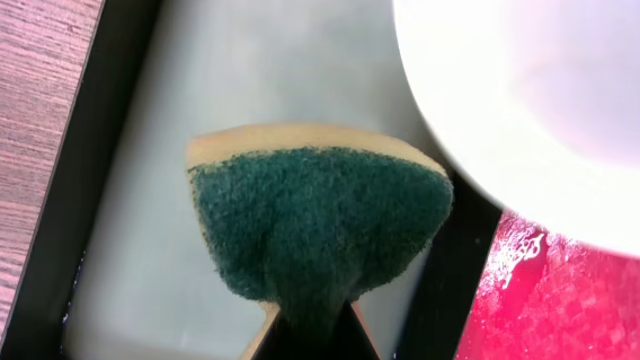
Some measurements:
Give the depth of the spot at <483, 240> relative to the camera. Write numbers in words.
eighteen centimetres

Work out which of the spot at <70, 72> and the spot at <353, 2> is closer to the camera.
the spot at <70, 72>

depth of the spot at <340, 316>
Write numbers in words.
eight centimetres

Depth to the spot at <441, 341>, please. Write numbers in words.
eighteen centimetres

